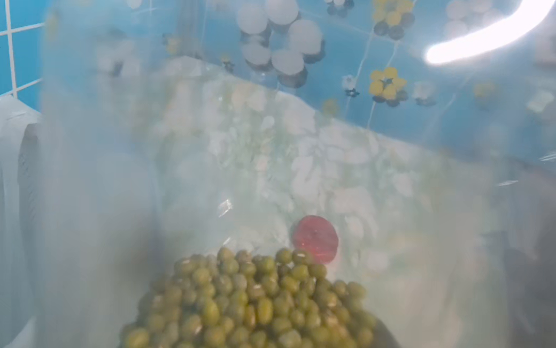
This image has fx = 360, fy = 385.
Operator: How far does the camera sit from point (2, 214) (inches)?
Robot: 7.8 in.
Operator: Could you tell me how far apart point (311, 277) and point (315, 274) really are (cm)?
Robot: Approximately 0.1 cm.
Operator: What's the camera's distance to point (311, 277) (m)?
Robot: About 0.064 m.
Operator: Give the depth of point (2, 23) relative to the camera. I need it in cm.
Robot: Somewhere near 45.9 cm.
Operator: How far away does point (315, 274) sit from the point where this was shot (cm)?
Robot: It's 6.5 cm away.
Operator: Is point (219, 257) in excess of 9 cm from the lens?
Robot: no
